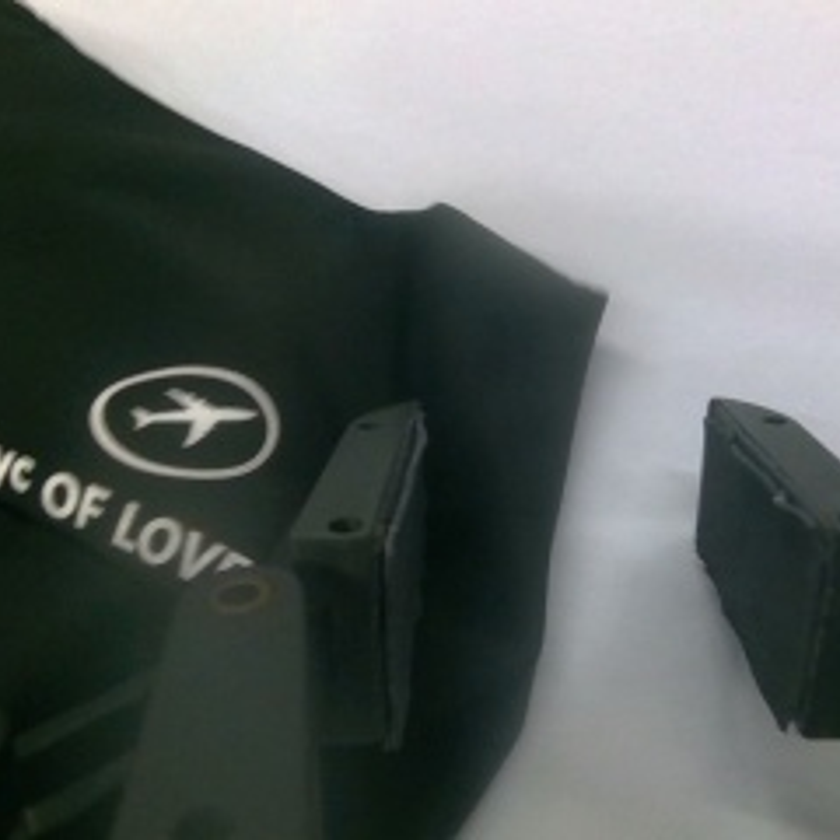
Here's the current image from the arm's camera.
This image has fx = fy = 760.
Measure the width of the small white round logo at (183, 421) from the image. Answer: Just about 0.031m.
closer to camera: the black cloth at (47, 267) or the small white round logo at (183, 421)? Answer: The small white round logo is the nearer one.
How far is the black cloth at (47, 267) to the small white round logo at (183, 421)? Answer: It's about 0.057m.
